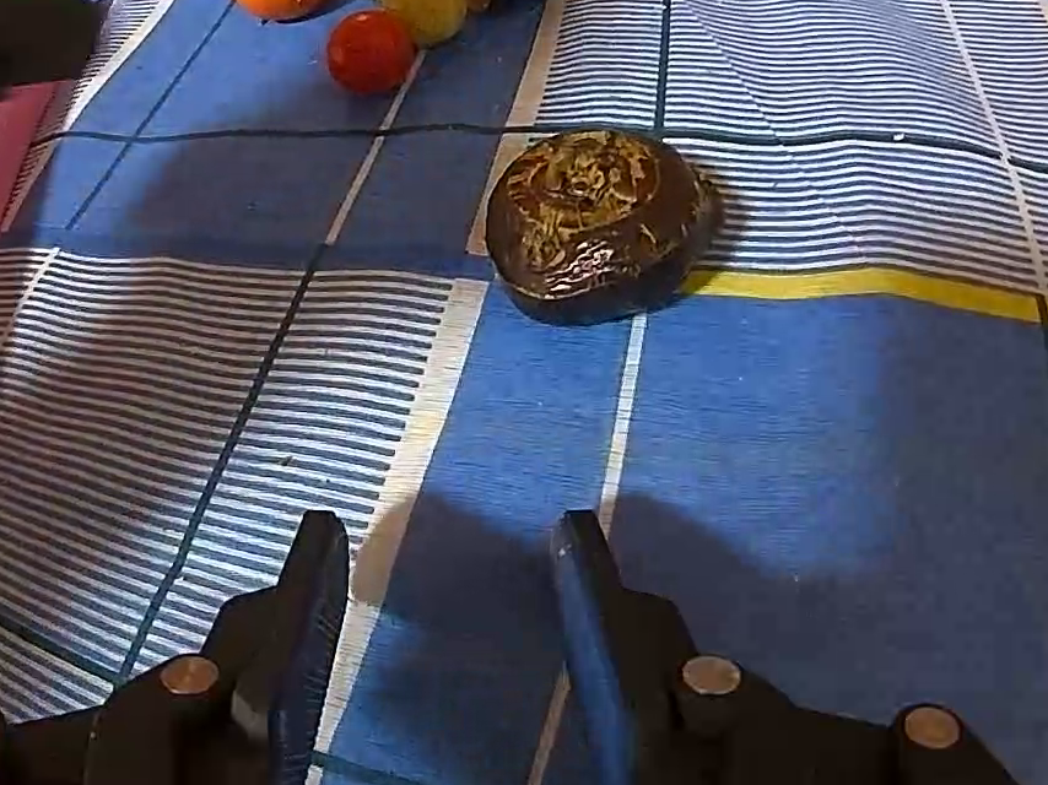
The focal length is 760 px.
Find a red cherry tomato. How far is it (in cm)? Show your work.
Location: (372, 52)
Edge pixels: (325, 51), (415, 51)
Apparent size = 415 - 325 = 90 px
True size ≈ 2.6 cm
Distance = focal length * true size / apparent size = 760 * 2.6 / 90 = 22.0 cm
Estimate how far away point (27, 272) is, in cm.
20.7
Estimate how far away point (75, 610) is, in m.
0.14
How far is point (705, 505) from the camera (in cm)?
12.3
